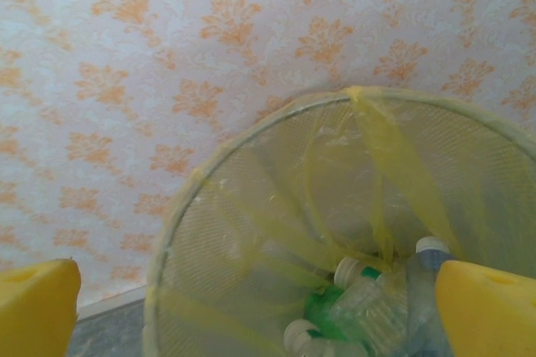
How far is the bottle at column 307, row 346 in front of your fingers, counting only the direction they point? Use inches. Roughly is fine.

It's 6 inches.

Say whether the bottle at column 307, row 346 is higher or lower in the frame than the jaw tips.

The bottle at column 307, row 346 is lower in the frame.

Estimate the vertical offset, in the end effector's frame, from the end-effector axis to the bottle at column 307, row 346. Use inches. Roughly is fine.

The gripper should go 9 inches down.

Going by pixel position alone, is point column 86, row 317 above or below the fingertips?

Point column 86, row 317 appears below the fingertips in the camera image.

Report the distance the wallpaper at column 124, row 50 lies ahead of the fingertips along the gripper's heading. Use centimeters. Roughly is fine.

27 centimeters in the pointing direction.

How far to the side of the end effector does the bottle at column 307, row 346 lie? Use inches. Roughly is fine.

Roughly 2 inches right for the bottle at column 307, row 346.

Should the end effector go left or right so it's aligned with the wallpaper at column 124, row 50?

That's left.

